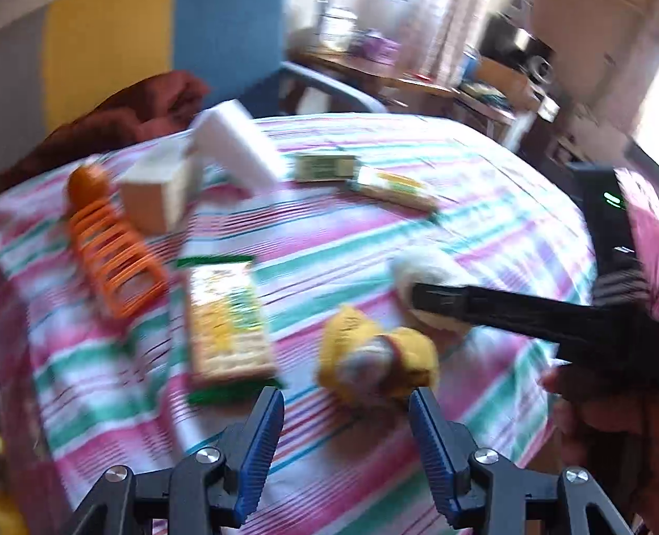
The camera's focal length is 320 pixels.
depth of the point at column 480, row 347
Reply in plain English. The distance from the camera to the point at column 480, row 347 is 22.5 cm.
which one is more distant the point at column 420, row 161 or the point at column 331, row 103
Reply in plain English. As for the point at column 420, row 161 and the point at column 331, row 103, the farther away is the point at column 331, row 103.
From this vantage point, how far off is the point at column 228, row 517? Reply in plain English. The point at column 228, row 517 has a depth from the camera of 5.6 cm.
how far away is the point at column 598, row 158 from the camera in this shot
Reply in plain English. The camera depth at the point at column 598, row 158 is 184.2 cm.
